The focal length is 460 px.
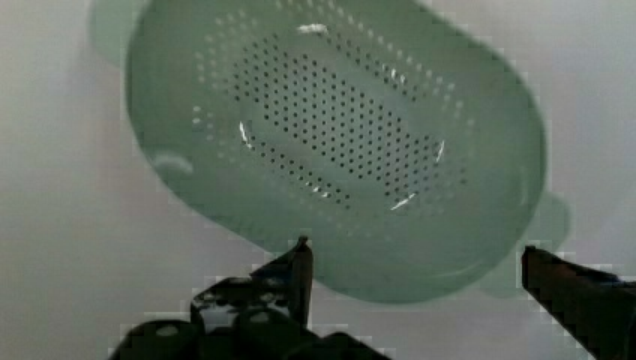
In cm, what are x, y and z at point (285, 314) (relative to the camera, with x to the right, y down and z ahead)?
(-0.9, 3.2, 10.7)

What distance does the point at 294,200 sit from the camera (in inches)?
11.57

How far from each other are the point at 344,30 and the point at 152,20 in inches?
4.34

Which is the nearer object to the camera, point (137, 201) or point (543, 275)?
point (543, 275)

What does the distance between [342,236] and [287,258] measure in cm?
16.0

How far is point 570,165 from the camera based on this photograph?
0.31 metres

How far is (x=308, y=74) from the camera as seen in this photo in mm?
283

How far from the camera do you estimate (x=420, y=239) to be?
11.97 inches

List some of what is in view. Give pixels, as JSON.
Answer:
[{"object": "strainer", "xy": [338, 141]}]

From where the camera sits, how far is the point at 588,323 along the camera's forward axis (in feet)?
0.43

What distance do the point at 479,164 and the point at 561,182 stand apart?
6.6 centimetres

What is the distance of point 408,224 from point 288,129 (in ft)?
0.33

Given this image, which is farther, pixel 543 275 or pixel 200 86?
pixel 200 86

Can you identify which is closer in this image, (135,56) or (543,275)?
(543,275)

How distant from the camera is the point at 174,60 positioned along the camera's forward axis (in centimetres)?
27.3

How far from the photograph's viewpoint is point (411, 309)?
1.074 ft

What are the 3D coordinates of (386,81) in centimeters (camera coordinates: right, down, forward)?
(3.8, -5.8, 28.8)

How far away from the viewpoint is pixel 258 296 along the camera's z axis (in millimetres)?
118
